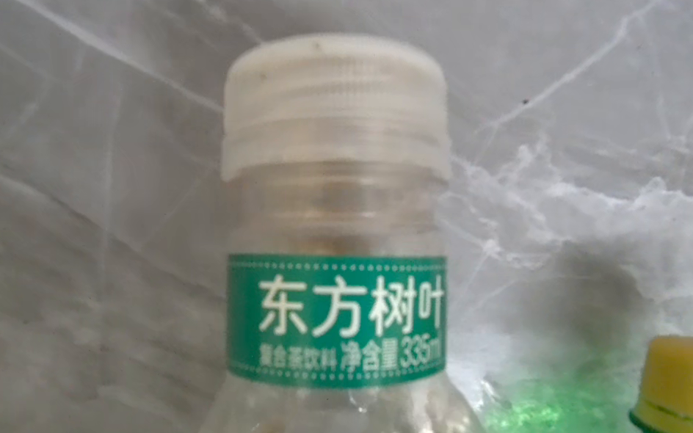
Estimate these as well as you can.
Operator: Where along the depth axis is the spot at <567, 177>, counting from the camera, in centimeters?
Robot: approximately 12.6cm
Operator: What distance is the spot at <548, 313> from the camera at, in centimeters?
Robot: approximately 12.5cm
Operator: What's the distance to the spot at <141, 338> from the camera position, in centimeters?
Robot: approximately 11.1cm
